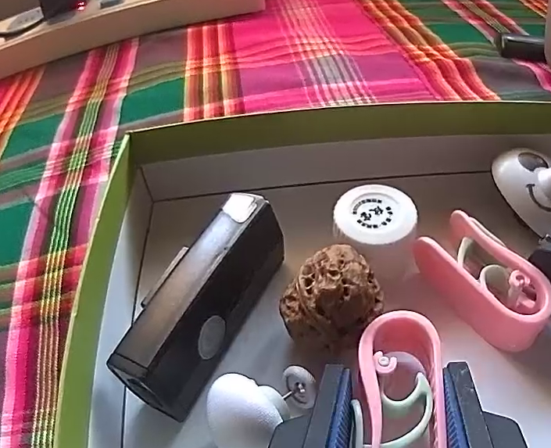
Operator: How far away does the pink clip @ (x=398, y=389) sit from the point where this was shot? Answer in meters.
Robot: 0.113
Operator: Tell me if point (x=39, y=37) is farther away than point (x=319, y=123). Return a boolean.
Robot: True
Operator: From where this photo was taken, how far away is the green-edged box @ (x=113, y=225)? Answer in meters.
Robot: 0.148
